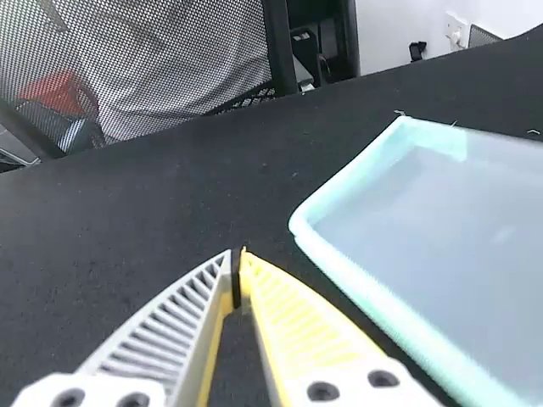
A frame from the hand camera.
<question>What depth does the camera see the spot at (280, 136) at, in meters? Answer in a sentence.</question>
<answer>Its depth is about 0.382 metres.</answer>
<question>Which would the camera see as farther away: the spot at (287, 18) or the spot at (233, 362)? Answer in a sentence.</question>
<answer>It's the spot at (287, 18).</answer>
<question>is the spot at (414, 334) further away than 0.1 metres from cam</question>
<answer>yes</answer>
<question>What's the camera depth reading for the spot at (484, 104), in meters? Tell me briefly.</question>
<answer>About 0.341 metres from the camera.</answer>
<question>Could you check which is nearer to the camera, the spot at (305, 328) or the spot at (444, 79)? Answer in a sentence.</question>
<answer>Pretty sure it's the spot at (305, 328).</answer>
